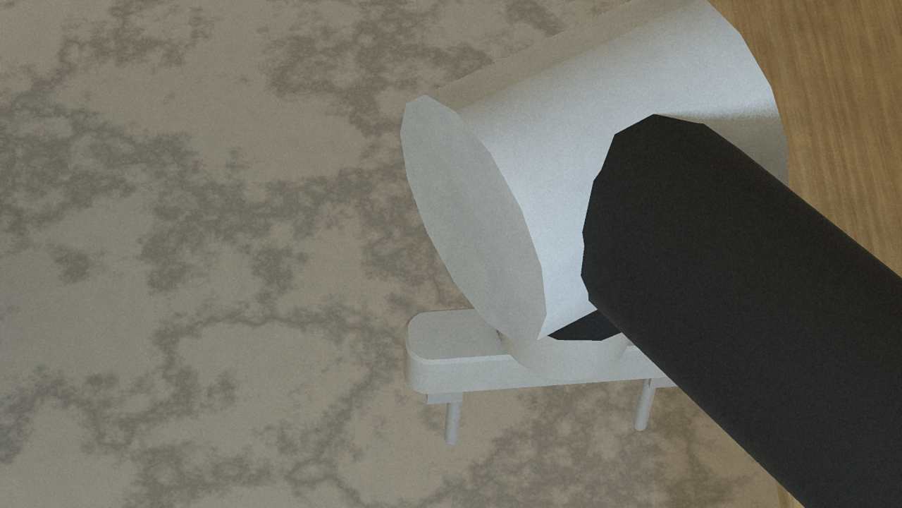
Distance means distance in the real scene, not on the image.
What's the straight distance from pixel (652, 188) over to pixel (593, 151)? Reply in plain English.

Taking depth into account, pixel (652, 188) and pixel (593, 151) are 30 millimeters apart.

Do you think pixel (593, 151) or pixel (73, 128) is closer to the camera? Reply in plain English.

Looking at pixel (593, 151) and pixel (73, 128), the camera sits closer to pixel (593, 151).

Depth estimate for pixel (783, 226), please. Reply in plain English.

Pixel (783, 226) has a depth from the camera of 707 millimeters.

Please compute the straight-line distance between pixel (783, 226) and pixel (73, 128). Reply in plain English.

Straight-line distance, pixel (783, 226) to pixel (73, 128): 1592 millimeters.

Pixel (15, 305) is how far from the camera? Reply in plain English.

The picture puts pixel (15, 305) at a depth of 2052 millimeters.

